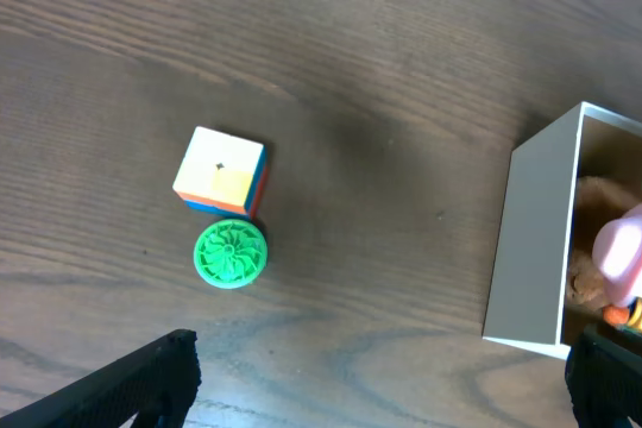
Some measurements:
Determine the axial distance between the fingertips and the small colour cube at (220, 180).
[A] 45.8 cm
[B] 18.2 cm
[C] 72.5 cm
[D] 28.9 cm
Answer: B
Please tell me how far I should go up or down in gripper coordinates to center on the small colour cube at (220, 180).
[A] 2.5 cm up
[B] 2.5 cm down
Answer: B
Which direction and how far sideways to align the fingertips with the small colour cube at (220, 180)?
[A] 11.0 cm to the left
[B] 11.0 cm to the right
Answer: A
